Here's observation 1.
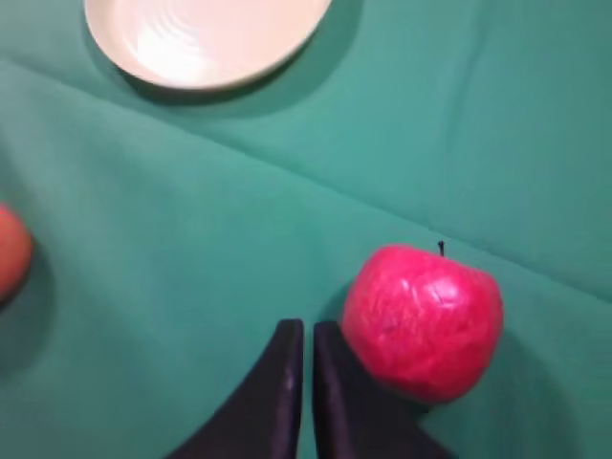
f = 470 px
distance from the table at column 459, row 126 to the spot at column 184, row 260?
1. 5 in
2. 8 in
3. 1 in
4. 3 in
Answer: 2.
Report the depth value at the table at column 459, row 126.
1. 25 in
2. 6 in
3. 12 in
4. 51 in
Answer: 3.
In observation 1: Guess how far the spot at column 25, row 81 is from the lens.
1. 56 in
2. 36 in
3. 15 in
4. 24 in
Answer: 3.
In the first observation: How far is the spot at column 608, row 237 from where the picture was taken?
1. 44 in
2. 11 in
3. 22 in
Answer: 2.
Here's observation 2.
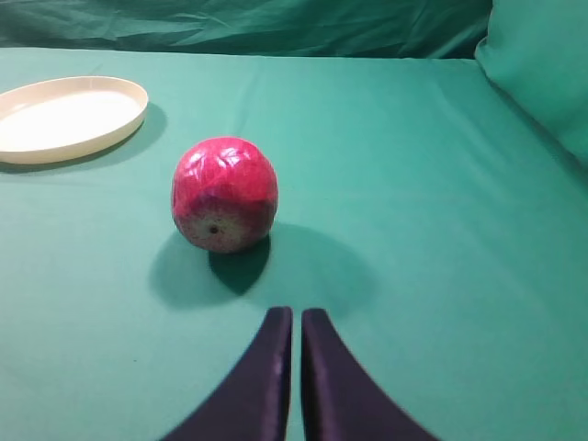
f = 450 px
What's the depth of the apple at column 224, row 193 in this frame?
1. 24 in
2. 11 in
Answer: 2.
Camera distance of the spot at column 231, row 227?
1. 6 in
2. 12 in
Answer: 2.
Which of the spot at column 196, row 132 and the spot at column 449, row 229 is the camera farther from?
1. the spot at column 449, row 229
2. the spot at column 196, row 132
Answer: 2.
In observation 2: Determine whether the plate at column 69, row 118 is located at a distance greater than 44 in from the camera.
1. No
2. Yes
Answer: 1.
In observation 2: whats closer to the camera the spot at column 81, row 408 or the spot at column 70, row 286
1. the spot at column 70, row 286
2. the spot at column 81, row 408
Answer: 2.
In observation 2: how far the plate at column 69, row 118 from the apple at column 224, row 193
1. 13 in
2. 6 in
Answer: 1.
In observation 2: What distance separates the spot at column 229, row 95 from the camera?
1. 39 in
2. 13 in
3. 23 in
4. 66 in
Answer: 3.
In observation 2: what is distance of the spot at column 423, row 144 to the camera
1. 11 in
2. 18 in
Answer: 2.
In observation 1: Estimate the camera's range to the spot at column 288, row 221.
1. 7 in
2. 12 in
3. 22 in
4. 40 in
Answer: 2.
